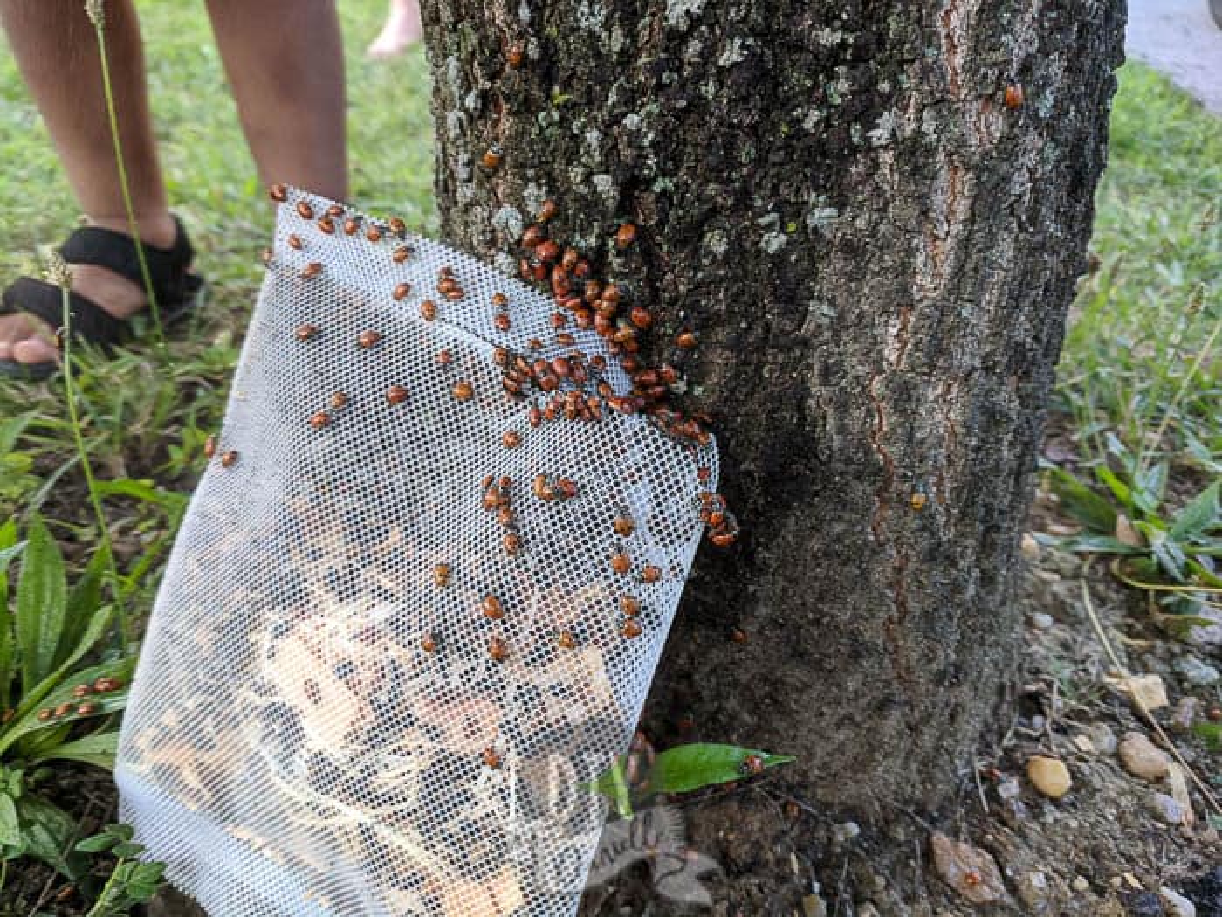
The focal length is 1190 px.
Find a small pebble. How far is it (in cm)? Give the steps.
Pixel: (967, 870)
Opposite edges: (929, 839), (1002, 898)
Span in the image = sqrt((1002 - 929)**2 + (898 - 839)**2) = 94 px
True span ~ 3.4 cm
Depth = focal length * true span / span in the image = 1190 * 3.4 / 94 = 43.0 cm
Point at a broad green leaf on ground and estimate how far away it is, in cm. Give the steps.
Pixel: (39, 603)
Opposite edges: (35, 683), (41, 517)
Span in the image = sqrt((41 - 35)**2 + (683 - 517)**2) = 166 px
True span ~ 6.3 cm
Depth = focal length * true span / span in the image = 1190 * 6.3 / 166 = 45.2 cm
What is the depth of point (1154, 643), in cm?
50.3
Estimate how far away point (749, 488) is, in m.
0.387
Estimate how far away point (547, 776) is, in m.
0.350
